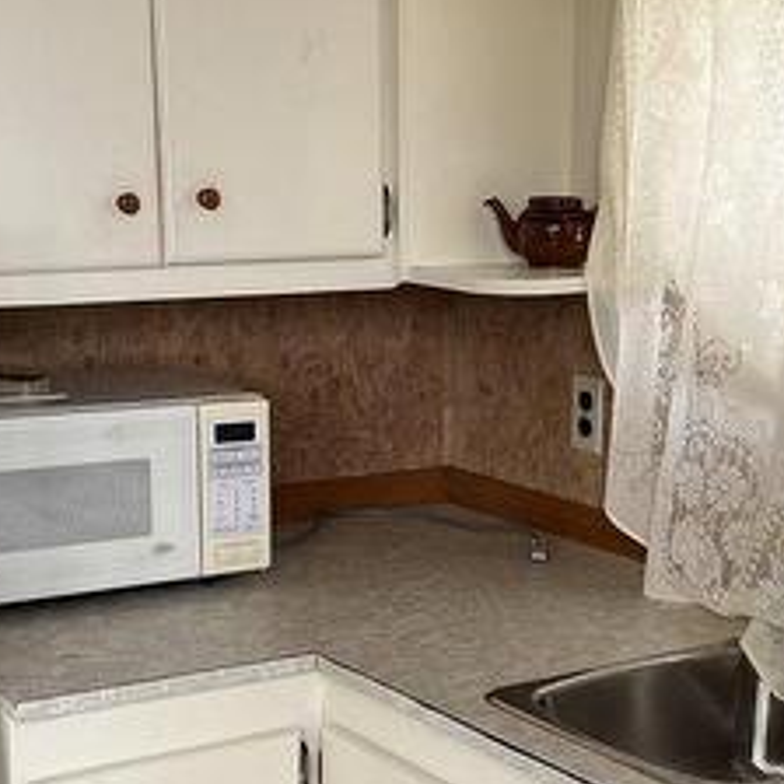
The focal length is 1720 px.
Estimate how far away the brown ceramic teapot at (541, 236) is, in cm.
254.1
